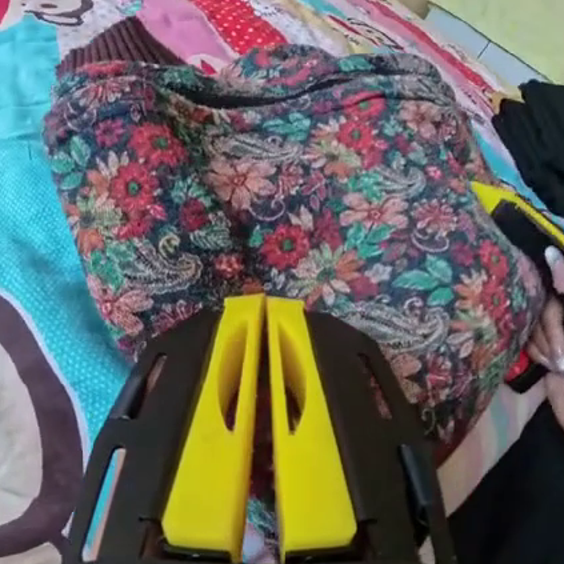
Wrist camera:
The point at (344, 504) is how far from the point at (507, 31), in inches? About 95.3 in.
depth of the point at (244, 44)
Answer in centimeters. About 51.3 cm.
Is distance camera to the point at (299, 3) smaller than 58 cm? No.
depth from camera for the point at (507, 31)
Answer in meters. About 1.587 m.
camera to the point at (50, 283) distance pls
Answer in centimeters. About 18.5 cm.
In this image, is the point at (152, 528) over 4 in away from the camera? No.
